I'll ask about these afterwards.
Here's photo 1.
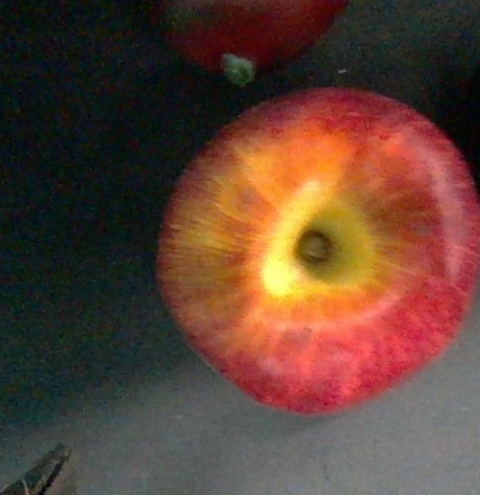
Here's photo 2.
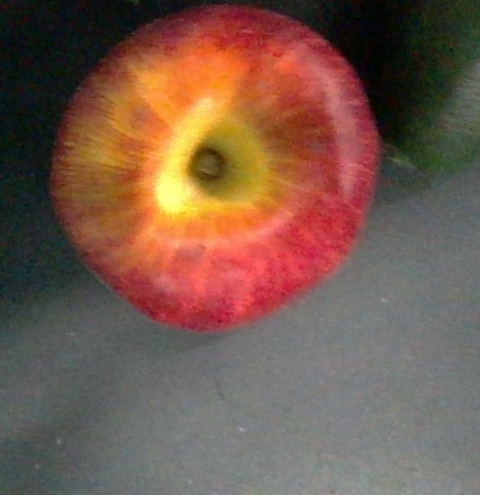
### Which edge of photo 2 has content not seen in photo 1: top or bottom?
bottom

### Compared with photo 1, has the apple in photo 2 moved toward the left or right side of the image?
left

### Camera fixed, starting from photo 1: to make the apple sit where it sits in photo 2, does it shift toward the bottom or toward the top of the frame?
toward the top

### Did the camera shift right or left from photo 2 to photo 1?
left

